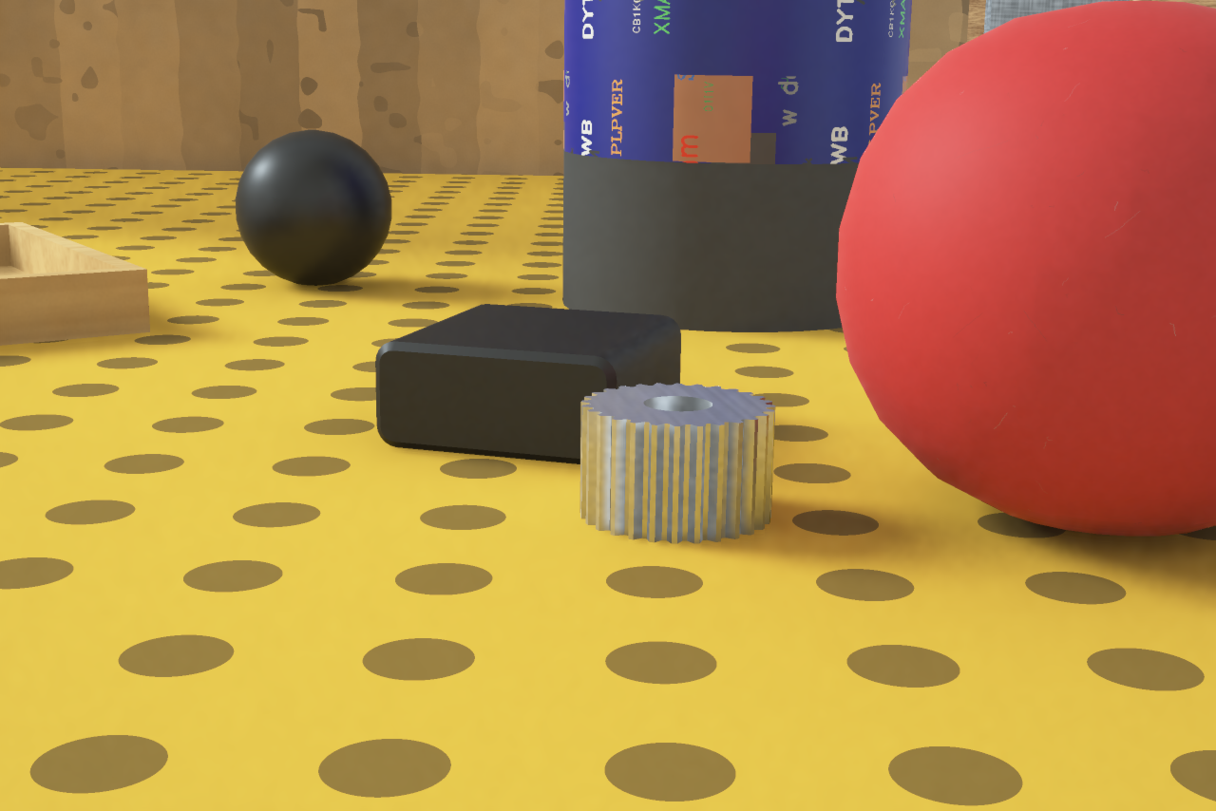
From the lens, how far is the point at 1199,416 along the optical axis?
189mm

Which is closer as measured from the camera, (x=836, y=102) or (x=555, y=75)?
(x=836, y=102)

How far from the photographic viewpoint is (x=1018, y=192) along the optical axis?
7.52 inches

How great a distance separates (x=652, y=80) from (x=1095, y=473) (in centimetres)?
19.9

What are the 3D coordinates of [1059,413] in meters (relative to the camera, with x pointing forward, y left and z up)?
(0.193, -0.056, -0.001)

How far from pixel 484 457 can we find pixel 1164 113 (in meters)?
0.121

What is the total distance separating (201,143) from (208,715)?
0.704 m

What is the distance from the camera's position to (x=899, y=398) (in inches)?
8.34

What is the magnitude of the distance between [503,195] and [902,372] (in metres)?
0.521

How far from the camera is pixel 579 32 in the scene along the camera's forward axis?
15.19 inches

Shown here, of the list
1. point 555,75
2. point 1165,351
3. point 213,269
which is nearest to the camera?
point 1165,351

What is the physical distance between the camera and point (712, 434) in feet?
0.701

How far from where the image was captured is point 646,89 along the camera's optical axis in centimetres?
37.1

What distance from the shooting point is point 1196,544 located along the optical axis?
219mm

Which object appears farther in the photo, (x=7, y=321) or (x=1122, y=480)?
(x=7, y=321)

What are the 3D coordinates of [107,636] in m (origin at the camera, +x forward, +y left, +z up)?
(0.179, 0.057, -0.026)

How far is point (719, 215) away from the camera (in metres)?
0.371
